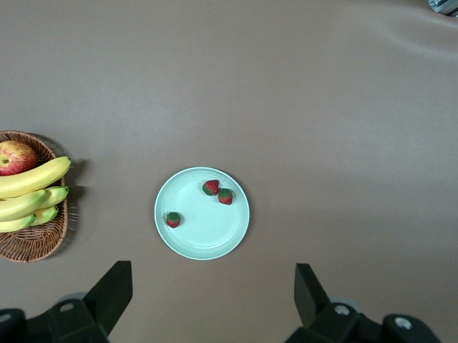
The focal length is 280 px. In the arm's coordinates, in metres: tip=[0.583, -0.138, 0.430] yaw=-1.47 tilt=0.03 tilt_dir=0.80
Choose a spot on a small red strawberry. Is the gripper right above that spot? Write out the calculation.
Small red strawberry: pixel (210, 187)
Where the gripper would land: (230, 190)
Offset right in the picture ≈ -0.039 m
Offset up in the picture ≈ 0.008 m
Picture right, in the arm's axes = (cos(yaw), sin(yaw)) = (cos(-1.47), sin(-1.47)) = (0.101, -0.995)
Picture up, in the arm's axes = (-sin(yaw), cos(yaw)) = (0.995, 0.101)
Move = offset right × picture right + offset up × picture up = -0.039 × (0.101, -0.995) + 0.008 × (0.995, 0.101) = (0.004, 0.040) m
Target = tip + move = (0.583, -0.138) + (0.004, 0.040) = (0.587, -0.098) m
Length of the move = √(0.004² + 0.040²) = 0.040 m
Lined up (within 0.02 m)? 0.040 ≥ 0.02, so no
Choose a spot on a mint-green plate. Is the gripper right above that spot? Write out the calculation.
Mint-green plate: pixel (212, 228)
Where the gripper would land: (230, 190)
Offset right in the picture ≈ -0.041 m
Offset up in the picture ≈ -0.083 m
Picture right, in the arm's axes = (cos(yaw), sin(yaw)) = (cos(-1.47), sin(-1.47)) = (0.101, -0.995)
Picture up, in the arm's axes = (-sin(yaw), cos(yaw)) = (0.995, 0.101)
Move = offset right × picture right + offset up × picture up = -0.041 × (0.101, -0.995) + (-0.083) × (0.995, 0.101) = (-0.087, 0.032) m
Target = tip + move = (0.583, -0.138) + (-0.087, 0.032) = (0.496, -0.106) m
Length of the move = √((-0.087)² + 0.032²) = 0.093 m
Lined up (within 0.02 m)? 0.093 ≥ 0.02, so no
